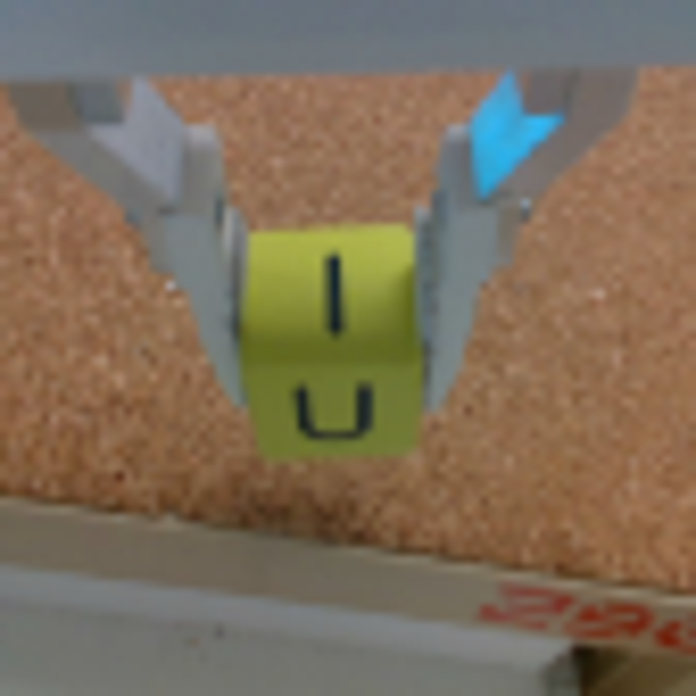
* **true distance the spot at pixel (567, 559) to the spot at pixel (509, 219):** 132 millimeters.
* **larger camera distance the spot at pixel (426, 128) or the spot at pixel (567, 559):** The spot at pixel (426, 128).
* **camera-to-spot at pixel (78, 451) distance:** 235 millimeters.
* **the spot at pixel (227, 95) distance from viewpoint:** 349 millimeters.
